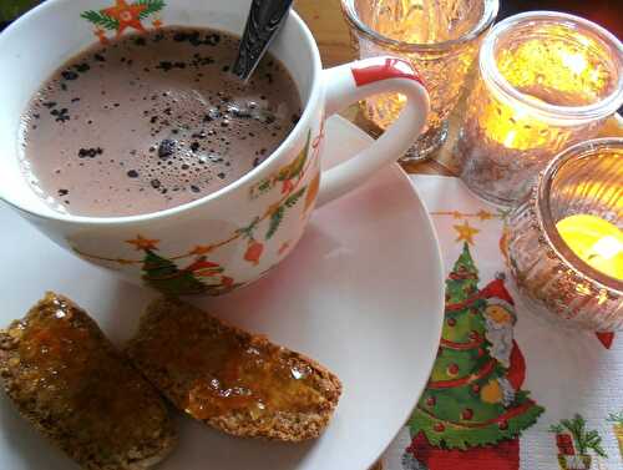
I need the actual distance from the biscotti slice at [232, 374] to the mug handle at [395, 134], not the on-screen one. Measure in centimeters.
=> 8.9
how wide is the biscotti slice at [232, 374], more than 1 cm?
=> Yes.
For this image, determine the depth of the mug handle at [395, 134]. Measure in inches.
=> 12.0
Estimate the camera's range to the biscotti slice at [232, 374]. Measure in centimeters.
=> 28.3
